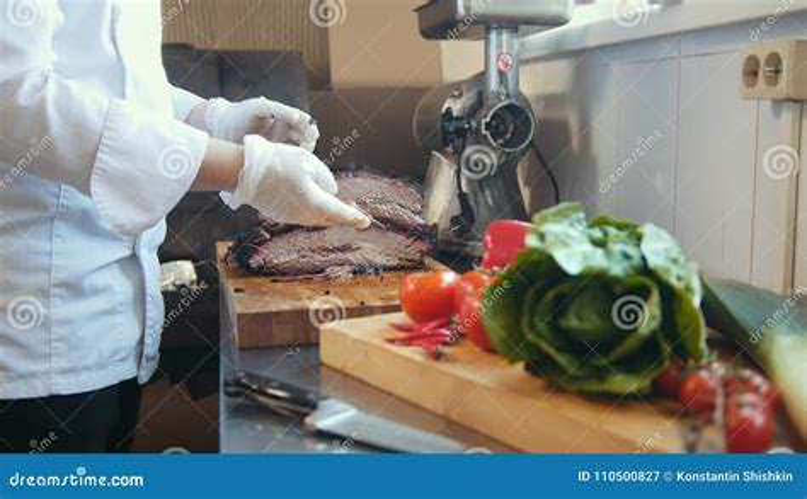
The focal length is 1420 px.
Q1. In terms of distance from the camera, by what margin does the sliced meat at column 343, row 240 exceed the white latex glove at column 290, row 186? Give it in metres. Reply in plain English.
A1. Close to 0.40m.

Q2. Give me the depth of the surface at column 74, row 26. Give it in metres. Reply in plain English.
A2. The depth is 1.71m.

Q3. Which is the more faraway one, the surface at column 470, row 183 or the red tomato at column 748, row 423? Reply in plain English.
A3. I think the surface at column 470, row 183.

Q4. Camera distance of the knife at column 336, row 416? Give it in metres. Reply in plain English.
A4. The knife at column 336, row 416 sits about 1.44m away.

Q5. How far does the camera sit from the green leafy vegetable at column 596, row 303? Give it in metres. Reply in plain English.
A5. Depth: 1.38m.

Q6. Along the viewing direction, how far away is the surface at column 702, row 223? Give it in metres. Reply in plain English.
A6. 2.00m from the camera.

Q7. From this vantage point, how far off is the surface at column 336, row 426? Give it in metres. Reply in plain English.
A7. The camera is 1.42m from the surface at column 336, row 426.

Q8. How far apart are the white latex glove at column 290, row 186 and the red tomato at column 748, row 423 in real space, point to point? Give it in metres. Reply in plain English.
A8. Best guess: 0.65m.

